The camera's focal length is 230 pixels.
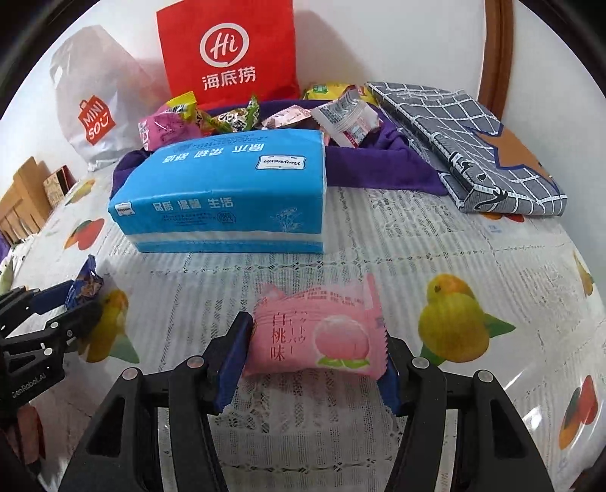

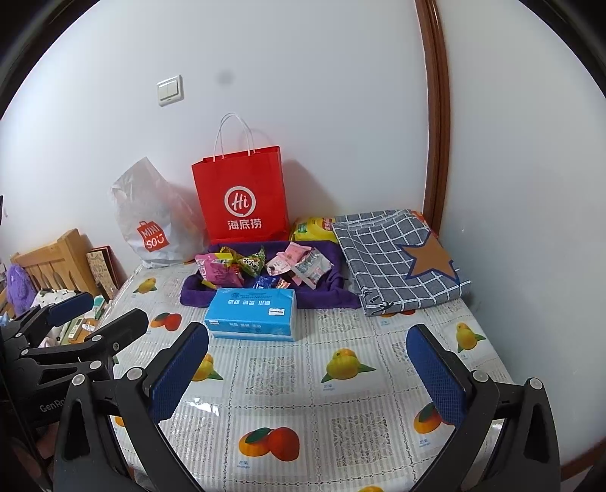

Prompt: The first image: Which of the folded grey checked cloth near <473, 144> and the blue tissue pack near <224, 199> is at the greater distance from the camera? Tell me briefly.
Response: The folded grey checked cloth is further.

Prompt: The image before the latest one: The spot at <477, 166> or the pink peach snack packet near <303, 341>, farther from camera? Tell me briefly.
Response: The spot at <477, 166>, I'd say.

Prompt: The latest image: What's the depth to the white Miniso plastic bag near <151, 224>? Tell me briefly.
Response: The depth is 0.528 m.

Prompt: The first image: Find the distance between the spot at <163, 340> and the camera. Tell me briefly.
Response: Roughly 0.116 m.

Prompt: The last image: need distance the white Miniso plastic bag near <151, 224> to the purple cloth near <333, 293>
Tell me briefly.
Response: roughly 0.508 m

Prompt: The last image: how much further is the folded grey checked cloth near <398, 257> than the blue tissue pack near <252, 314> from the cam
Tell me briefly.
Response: Roughly 0.169 m.

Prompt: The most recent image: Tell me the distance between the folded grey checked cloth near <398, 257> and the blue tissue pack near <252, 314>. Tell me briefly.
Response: That's roughly 0.371 m.

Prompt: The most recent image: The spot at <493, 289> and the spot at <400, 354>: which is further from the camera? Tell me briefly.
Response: I'd go with the spot at <493, 289>.

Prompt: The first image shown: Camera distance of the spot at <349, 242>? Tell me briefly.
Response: About 0.163 m from the camera.

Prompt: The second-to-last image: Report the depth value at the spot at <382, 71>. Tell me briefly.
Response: Looks like 0.366 m.

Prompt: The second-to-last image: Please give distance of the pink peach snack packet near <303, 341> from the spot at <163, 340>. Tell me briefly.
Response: Best guess: 0.092 m.

